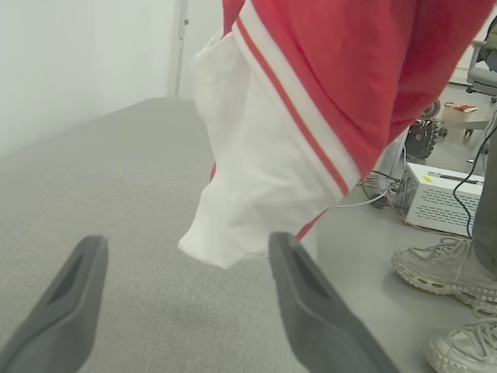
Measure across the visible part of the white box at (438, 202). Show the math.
Actual span ≈ 20.4 cm
Edges: (433, 229), (446, 170)
Apparent span = √((446 - 433)² + (229 - 170)²) = 60 px
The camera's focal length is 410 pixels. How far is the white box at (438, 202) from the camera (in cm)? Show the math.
Distance = focal length · actual span / apparent span = 410 · 20.4 / 60 = 139.4 cm
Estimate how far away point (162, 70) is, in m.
1.58
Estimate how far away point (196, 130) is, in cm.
82.4
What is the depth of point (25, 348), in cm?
7.2
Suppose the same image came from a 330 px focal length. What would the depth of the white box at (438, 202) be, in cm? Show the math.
Distance = focal length · actual span / apparent span = 330 · 20.4 / 60 = 112.2 cm
